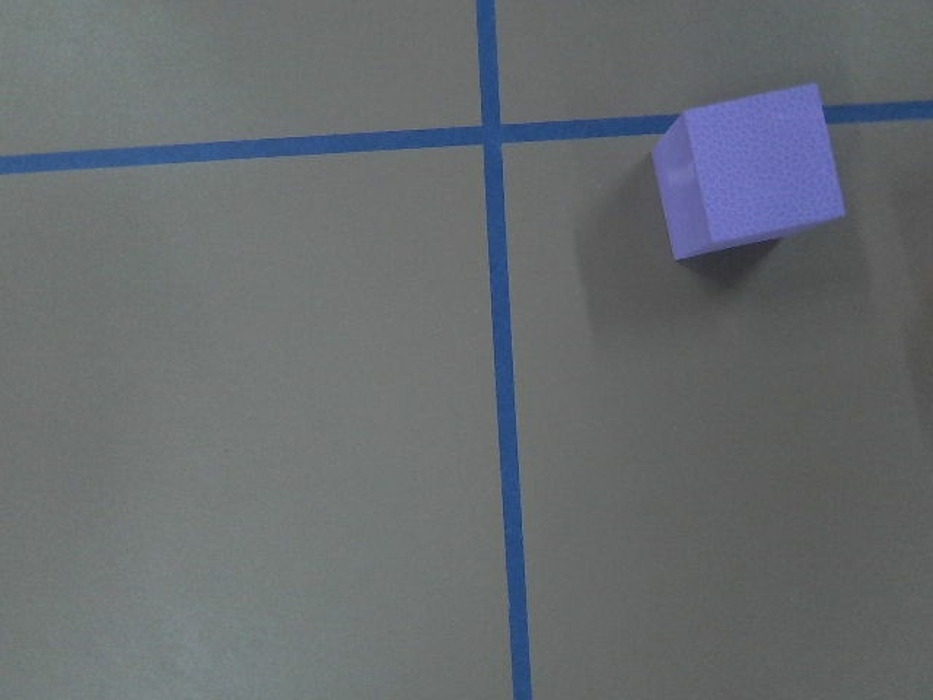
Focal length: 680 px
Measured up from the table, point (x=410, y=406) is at 0.0 centimetres.
